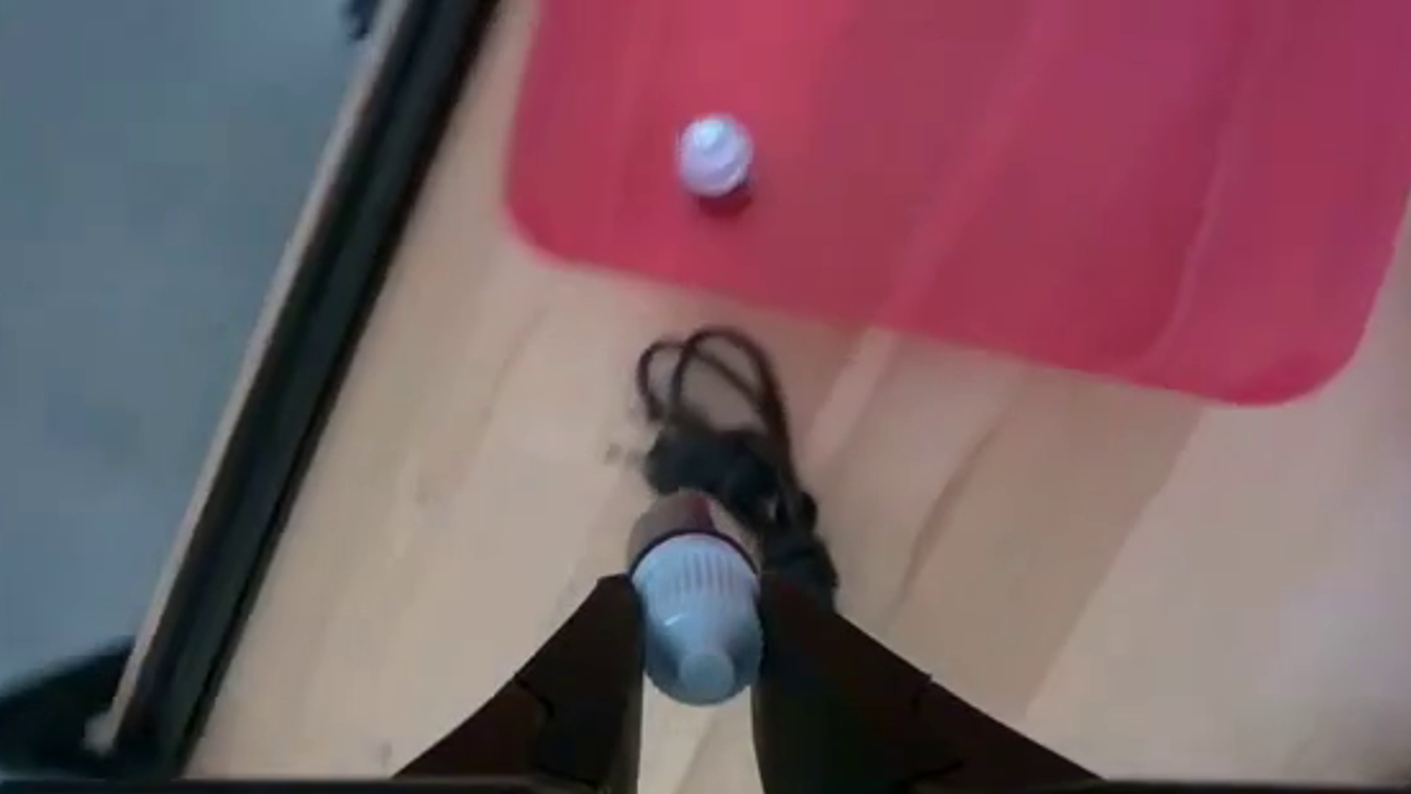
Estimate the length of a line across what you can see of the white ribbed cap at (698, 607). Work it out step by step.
True size ≈ 2.1 cm
Opposite edges: (686, 533), (714, 703)
Size in pixels = √((714 − 686)² + (703 − 533)²) = 172 px
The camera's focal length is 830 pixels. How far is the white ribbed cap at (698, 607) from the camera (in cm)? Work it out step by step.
Depth = focal length × true size / size in pixels = 830 × 2.1 / 172 = 10.1 cm
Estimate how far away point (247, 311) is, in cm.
106.0
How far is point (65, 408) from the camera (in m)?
1.123
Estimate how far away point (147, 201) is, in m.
1.076
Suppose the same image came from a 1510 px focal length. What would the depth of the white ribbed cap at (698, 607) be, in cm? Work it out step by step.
Depth = focal length × true size / size in pixels = 1510 × 2.1 / 172 = 18.4 cm
